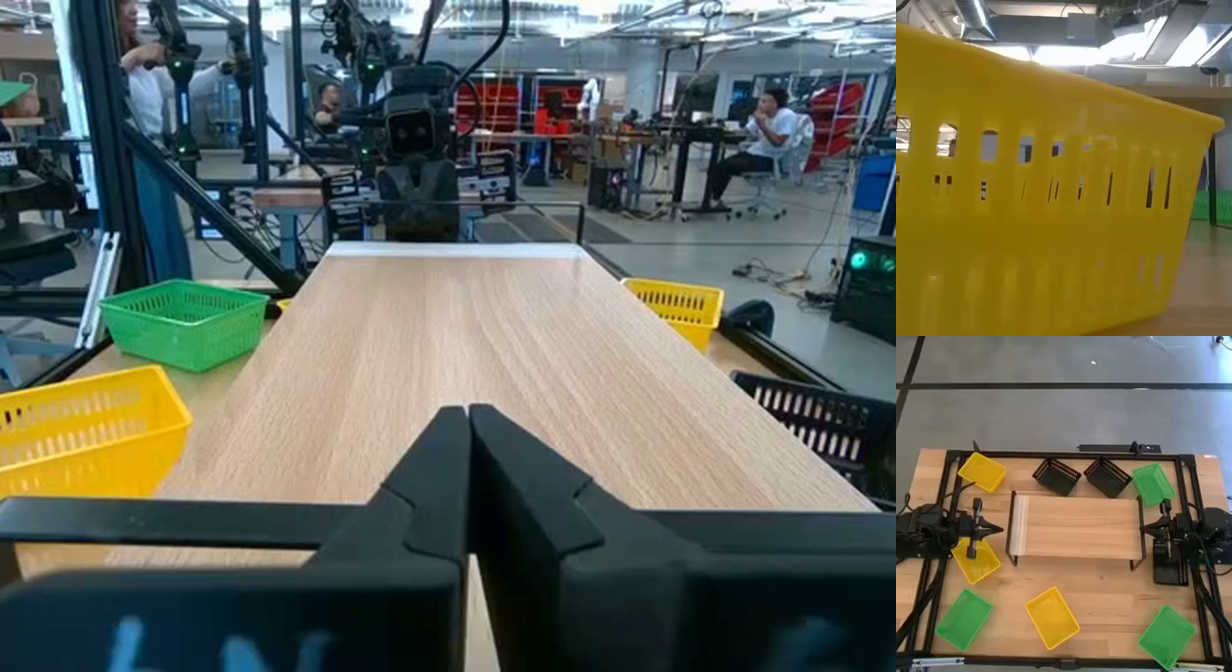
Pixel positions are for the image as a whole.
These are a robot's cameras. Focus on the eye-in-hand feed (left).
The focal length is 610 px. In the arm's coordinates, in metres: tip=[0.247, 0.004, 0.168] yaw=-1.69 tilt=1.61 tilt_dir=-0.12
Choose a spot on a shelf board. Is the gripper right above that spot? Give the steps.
Shelf board: at (474, 355)
Where the gripper would land: (467, 625)
Error right in the picture ≈ 0.014 m
Error up in the picture ≈ 0.147 m
Picture right, in the arm's axes = (cos(yaw), sin(yaw)) = (cos(-1.69), sin(-1.69)) = (-0.119, -0.993)
Picture up, in the arm's axes = (-sin(yaw), cos(yaw)) = (0.993, -0.119)
Move = error right · picture right + error up · picture up = 0.014 · (-0.119, -0.993) + 0.147 · (0.993, -0.119) = (0.144, -0.031) m
Target = tip + move = (0.247, 0.004) + (0.144, -0.031) = (0.391, -0.027) m
Distance to move = √(0.144² + (-0.031)²) = 0.147 m
Lined up (within 0.02 m)? 0.147 ≥ 0.02, so no
